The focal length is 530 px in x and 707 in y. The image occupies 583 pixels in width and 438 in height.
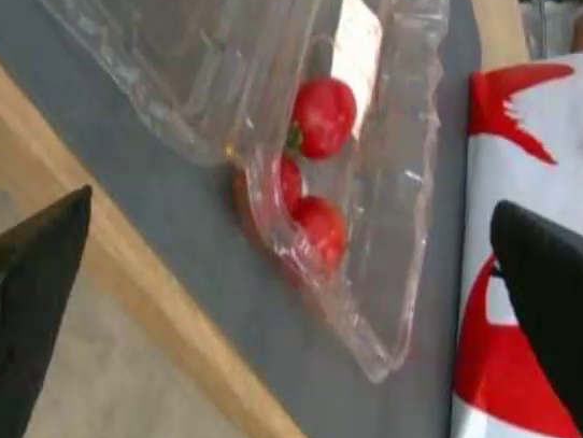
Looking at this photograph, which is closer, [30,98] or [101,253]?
[30,98]

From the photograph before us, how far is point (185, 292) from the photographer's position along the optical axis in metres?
0.165

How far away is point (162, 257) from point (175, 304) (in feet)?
0.041

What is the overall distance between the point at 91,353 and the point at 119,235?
0.917 m

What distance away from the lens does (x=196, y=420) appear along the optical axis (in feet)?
3.984

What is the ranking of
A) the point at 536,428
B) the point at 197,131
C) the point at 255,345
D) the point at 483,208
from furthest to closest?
1. the point at 483,208
2. the point at 536,428
3. the point at 255,345
4. the point at 197,131

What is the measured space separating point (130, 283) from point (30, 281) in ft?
0.197

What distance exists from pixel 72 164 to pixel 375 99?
0.575 ft

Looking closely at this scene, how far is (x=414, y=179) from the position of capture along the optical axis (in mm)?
242

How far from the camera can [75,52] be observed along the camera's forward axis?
0.443 feet

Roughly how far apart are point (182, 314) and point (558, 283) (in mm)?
106

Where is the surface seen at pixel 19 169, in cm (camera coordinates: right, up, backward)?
(-7.0, 1.0, -12.8)

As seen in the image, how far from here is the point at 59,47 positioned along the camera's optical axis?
0.131 metres

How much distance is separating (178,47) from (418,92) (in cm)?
13.9

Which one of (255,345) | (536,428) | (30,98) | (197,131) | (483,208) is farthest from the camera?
(483,208)

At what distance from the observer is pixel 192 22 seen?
0.173 metres

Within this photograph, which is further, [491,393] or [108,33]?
[491,393]

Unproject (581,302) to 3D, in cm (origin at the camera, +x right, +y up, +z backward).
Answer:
(5.3, -1.2, -10.0)

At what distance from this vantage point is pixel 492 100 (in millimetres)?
465

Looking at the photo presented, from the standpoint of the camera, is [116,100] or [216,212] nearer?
[116,100]

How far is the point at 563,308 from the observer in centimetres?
10.5

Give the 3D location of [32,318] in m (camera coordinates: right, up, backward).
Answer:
(-0.049, -0.014, -0.095)

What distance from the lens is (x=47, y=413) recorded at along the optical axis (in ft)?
2.913
